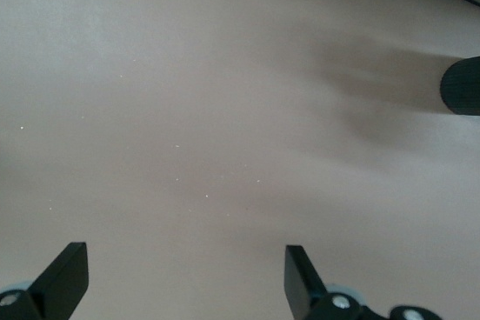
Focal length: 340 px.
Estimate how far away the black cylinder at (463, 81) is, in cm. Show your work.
Physical size: about 8.6 cm
Edges: (463, 59), (463, 114)
Size in the image = 114 - 59 = 55 px
Depth = focal length * physical size / size in the image = 340 * 8.6 / 55 = 53.2 cm
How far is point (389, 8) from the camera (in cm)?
55.2
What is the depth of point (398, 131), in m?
0.571
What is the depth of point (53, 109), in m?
0.565
